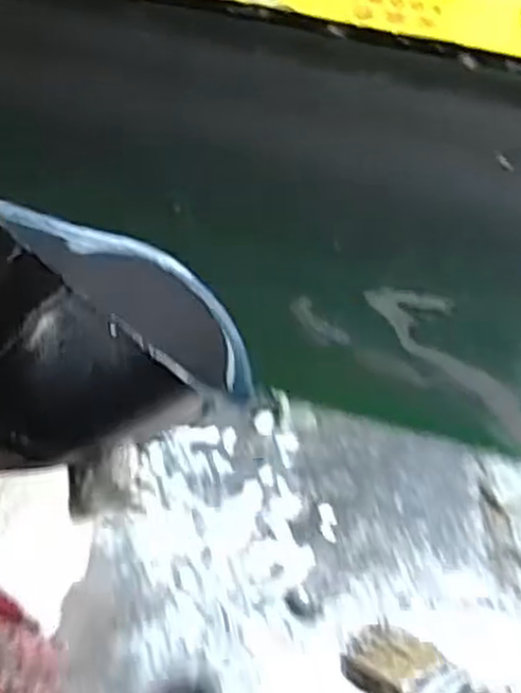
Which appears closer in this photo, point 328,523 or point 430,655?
point 430,655

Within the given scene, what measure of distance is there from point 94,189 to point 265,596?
0.376 metres

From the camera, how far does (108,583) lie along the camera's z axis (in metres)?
0.472

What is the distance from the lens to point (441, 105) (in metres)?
0.783

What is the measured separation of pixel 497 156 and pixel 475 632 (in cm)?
42.2

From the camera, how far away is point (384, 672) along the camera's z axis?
14.64 inches

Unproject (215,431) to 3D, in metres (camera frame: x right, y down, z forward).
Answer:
(-0.031, 0.053, 0.543)

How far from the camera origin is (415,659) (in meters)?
0.379

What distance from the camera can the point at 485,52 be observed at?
0.854 m

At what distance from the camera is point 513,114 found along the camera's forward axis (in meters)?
0.772

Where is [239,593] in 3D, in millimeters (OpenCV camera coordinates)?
(-14, 134, 486)

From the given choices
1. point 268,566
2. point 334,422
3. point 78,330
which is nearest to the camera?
point 78,330

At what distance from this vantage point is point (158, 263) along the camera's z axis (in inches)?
22.71

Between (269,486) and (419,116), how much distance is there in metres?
0.423

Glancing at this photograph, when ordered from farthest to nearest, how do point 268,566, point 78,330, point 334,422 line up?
point 334,422, point 268,566, point 78,330

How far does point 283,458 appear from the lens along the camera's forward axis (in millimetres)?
542

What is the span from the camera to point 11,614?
14.35 inches

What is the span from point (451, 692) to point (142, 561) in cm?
18.4

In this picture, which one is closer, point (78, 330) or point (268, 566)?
point (78, 330)

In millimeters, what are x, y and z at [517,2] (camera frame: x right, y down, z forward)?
(277, -371, 872)

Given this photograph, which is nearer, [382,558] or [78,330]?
[78,330]

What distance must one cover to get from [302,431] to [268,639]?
131 millimetres

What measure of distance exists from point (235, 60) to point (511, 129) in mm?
277
